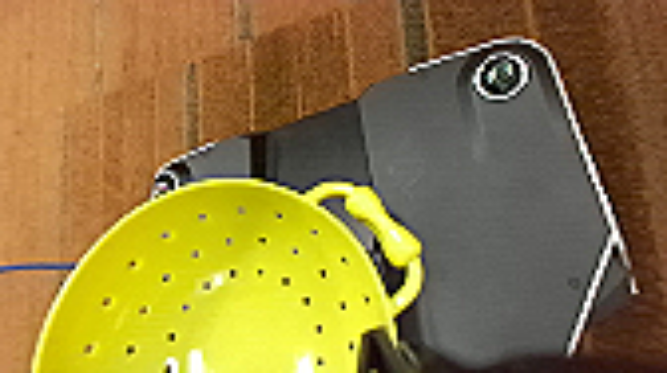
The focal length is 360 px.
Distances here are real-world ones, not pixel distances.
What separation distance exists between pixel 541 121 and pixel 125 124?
3.681 feet

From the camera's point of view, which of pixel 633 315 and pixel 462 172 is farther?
pixel 633 315

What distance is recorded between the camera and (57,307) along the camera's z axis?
5.06 inches

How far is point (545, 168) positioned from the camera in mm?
390

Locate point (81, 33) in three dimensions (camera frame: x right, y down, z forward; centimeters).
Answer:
(-86.6, -52.8, 123.5)

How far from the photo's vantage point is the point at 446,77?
437 mm

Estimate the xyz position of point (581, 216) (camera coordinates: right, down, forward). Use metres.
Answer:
(0.255, 0.031, 0.367)

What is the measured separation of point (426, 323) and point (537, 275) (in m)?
0.13

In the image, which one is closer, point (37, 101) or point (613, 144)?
point (613, 144)

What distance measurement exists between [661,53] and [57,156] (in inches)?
63.61

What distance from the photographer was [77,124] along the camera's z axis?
47.07 inches

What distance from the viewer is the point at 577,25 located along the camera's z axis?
0.63 m

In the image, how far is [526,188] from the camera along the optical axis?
0.40 metres

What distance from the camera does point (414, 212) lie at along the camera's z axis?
43.0 cm

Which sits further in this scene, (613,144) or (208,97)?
(208,97)

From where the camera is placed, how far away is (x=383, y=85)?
45.9 centimetres

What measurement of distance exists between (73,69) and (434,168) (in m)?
1.35
